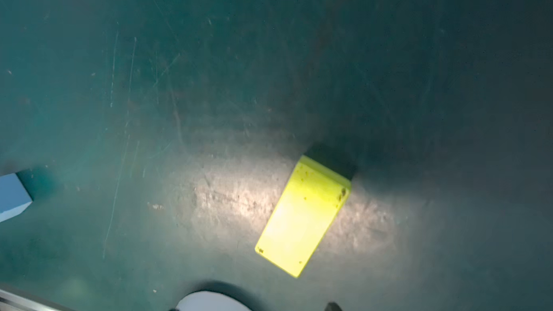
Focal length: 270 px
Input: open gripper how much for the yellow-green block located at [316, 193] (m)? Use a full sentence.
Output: From the image, the width of the yellow-green block located at [316, 193] is estimated at 0.030 metres.
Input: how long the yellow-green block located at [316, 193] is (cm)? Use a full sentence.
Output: Based on the photo, the length of the yellow-green block located at [316, 193] is estimated at 6.2 centimetres.
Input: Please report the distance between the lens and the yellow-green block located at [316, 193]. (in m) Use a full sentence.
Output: The z-distance from the camera to the yellow-green block located at [316, 193] is 0.143 metres.
